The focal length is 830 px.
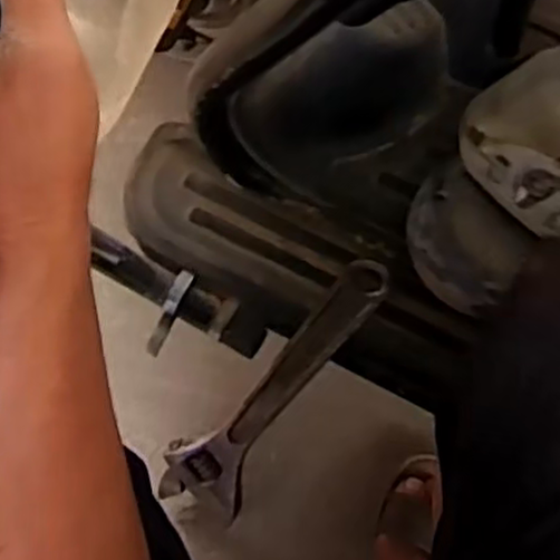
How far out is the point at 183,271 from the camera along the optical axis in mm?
668

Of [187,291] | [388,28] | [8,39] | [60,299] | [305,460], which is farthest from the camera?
[305,460]

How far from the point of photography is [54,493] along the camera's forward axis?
334 mm

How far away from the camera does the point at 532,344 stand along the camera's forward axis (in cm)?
48.5

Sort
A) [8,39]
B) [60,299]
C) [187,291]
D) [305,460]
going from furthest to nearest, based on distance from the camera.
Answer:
[305,460] → [187,291] → [60,299] → [8,39]

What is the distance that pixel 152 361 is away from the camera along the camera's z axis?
2.723ft

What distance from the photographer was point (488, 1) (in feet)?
1.997

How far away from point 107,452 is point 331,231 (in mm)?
359

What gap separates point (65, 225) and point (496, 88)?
443 mm

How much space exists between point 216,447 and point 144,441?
4.62 inches

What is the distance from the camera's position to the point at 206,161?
694 mm

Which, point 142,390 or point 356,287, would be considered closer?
point 356,287

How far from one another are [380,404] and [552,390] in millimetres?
357

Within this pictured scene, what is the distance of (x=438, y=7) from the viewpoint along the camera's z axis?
0.619 m

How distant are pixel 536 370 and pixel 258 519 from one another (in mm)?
384

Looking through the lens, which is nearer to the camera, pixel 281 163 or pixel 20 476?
pixel 20 476

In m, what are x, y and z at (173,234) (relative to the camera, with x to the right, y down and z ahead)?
(-0.087, -0.037, 0.673)

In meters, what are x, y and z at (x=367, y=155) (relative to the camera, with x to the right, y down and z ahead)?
(0.073, -0.103, 0.683)

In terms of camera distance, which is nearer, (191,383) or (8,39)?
(8,39)

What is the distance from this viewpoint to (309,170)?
2.235 ft

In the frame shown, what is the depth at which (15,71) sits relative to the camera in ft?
0.944

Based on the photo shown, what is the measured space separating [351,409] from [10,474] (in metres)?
0.527

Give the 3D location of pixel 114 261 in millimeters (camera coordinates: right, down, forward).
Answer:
(-133, -15, 663)
